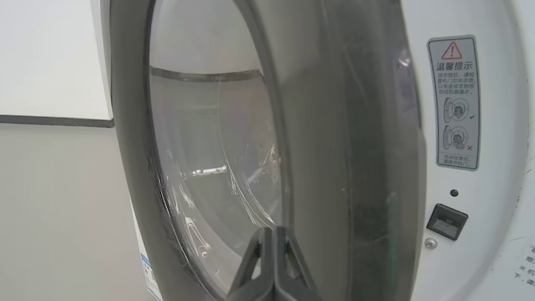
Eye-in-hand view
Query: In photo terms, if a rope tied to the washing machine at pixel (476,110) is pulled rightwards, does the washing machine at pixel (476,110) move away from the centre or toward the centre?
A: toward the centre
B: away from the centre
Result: B
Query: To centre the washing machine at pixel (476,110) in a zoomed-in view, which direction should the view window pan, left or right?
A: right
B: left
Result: A
